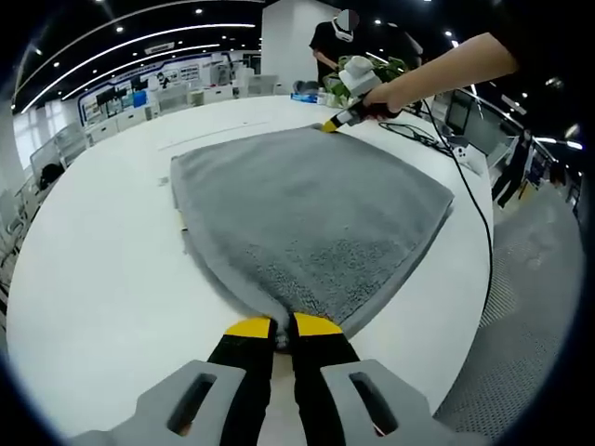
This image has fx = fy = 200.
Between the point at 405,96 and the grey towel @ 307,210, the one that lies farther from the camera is the point at 405,96.
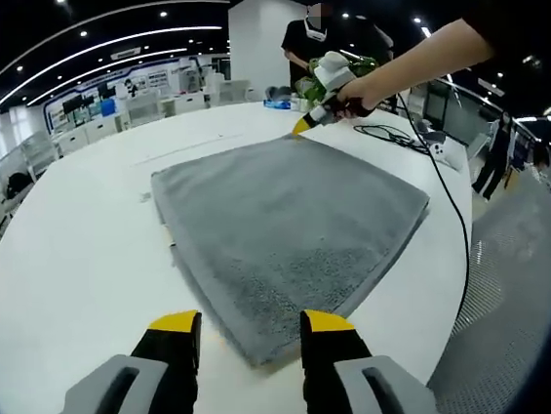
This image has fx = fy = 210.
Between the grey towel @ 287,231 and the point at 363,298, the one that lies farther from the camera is the grey towel @ 287,231.
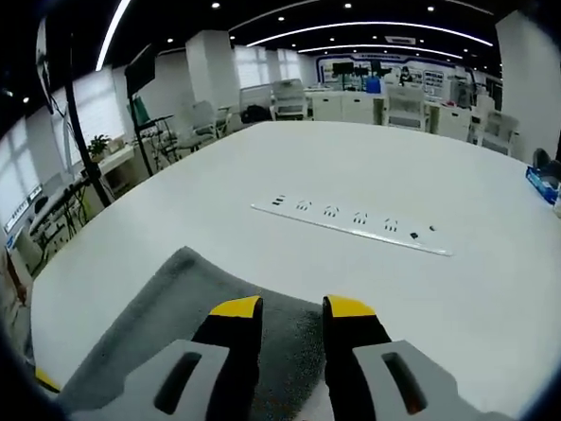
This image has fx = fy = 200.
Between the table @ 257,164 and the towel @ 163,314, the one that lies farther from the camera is the table.
